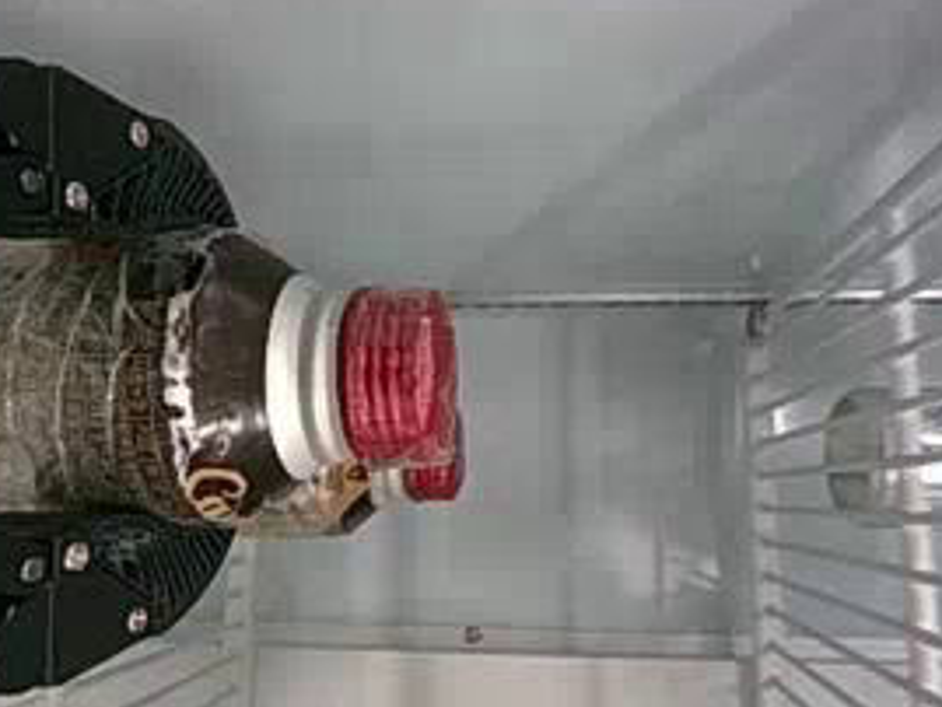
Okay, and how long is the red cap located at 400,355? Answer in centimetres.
Around 3 cm, longest side.
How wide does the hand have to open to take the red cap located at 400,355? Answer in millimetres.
That'd be about 20 mm.
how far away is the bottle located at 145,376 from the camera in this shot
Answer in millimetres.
Roughly 128 mm.
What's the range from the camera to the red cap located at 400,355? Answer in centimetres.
13 cm.
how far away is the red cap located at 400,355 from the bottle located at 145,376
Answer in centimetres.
I'd say 4 cm.
